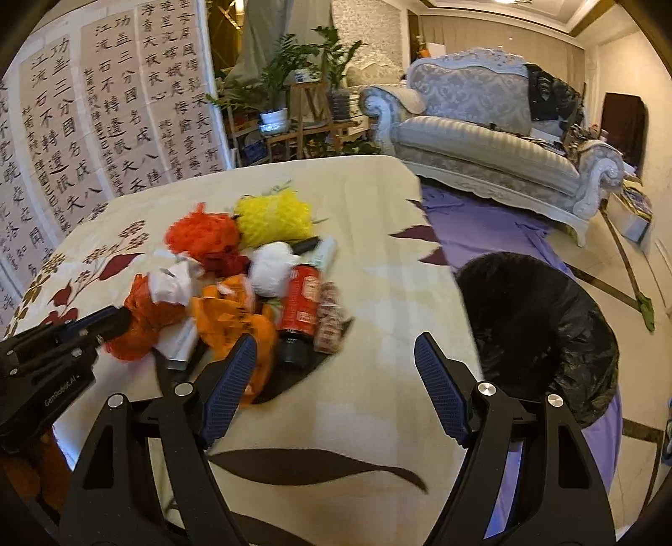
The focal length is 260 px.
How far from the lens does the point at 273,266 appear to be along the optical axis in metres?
0.19

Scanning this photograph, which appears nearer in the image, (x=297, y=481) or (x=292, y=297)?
(x=297, y=481)

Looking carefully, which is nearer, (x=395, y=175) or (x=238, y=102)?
(x=395, y=175)

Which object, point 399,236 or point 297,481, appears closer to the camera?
point 297,481

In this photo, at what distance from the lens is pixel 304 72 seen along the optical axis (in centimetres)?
113.3

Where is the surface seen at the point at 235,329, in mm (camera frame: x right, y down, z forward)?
(-59, 34, 139)

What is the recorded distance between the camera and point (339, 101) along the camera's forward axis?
1.29 metres

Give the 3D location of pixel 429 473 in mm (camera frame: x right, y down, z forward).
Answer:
(51, 111, 102)

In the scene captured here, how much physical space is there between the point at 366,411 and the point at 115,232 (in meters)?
0.50

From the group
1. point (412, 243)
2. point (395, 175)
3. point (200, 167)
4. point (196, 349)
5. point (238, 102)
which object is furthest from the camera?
point (238, 102)

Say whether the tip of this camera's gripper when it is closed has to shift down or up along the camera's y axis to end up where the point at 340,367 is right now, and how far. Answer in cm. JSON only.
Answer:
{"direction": "down", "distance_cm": 2.5}

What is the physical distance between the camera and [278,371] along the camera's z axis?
0.16 m

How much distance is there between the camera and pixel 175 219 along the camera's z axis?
0.34 meters

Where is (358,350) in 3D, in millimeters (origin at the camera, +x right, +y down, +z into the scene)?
(14, 52, 166)

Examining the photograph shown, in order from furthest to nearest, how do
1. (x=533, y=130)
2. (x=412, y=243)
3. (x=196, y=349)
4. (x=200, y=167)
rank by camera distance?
1. (x=533, y=130)
2. (x=200, y=167)
3. (x=412, y=243)
4. (x=196, y=349)

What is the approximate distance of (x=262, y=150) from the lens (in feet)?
5.15

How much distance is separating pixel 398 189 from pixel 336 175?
10.7 centimetres

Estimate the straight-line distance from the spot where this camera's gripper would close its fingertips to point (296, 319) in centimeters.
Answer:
4.0

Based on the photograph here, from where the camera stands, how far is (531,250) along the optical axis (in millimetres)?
1131

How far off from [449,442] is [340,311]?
0.391 feet

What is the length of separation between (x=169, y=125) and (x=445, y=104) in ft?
6.55

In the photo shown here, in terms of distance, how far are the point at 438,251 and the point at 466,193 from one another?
164.9 cm

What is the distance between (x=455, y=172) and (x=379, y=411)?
1702 mm

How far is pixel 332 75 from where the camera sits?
1213 mm

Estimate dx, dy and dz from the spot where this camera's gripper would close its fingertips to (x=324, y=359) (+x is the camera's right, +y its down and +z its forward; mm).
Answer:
(-9, 21, 34)

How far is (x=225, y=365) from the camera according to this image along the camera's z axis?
0.08 m

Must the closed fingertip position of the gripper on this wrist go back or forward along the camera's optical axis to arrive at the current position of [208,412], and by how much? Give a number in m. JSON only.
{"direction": "back", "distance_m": 0.065}
